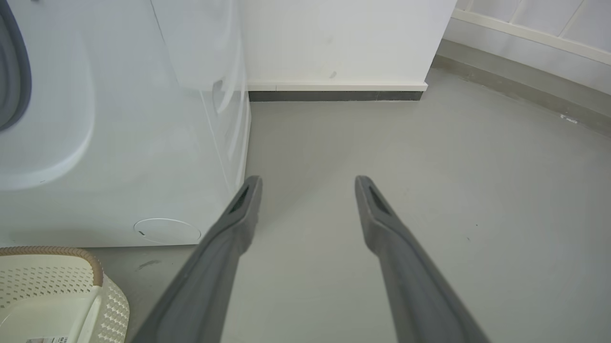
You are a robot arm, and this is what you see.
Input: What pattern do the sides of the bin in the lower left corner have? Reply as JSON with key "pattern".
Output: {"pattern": "small holes"}
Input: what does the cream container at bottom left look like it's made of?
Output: It looks like it's made of plastic.
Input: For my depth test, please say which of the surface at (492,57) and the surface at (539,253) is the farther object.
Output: surface at (492,57)
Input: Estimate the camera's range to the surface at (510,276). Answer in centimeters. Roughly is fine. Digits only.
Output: 49
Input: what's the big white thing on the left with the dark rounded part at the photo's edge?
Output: It looks like a front-loading washing machine or dryer.
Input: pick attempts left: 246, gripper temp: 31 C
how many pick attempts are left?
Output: 246 attempts
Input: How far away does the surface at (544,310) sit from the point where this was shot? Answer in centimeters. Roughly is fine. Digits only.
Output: 44
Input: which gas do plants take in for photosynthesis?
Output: carbon dioxide
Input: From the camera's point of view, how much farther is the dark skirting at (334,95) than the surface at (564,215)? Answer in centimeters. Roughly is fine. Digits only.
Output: 32
